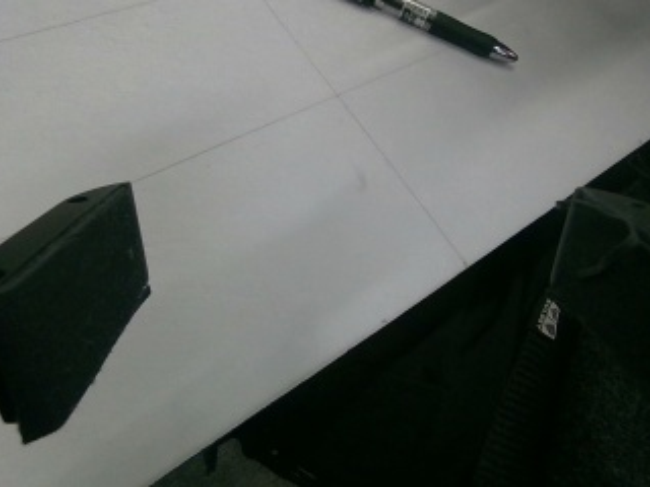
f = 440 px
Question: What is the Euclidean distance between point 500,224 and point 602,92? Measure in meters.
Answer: approx. 0.131 meters

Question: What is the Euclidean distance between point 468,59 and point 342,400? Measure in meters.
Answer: approx. 0.206 meters

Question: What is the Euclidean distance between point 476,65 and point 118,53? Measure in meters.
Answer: approx. 0.193 meters

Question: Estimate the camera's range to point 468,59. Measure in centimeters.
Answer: approx. 25.7 centimeters

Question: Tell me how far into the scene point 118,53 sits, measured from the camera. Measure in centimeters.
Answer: approx. 20.8 centimeters

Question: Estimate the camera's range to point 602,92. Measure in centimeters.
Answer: approx. 27.2 centimeters

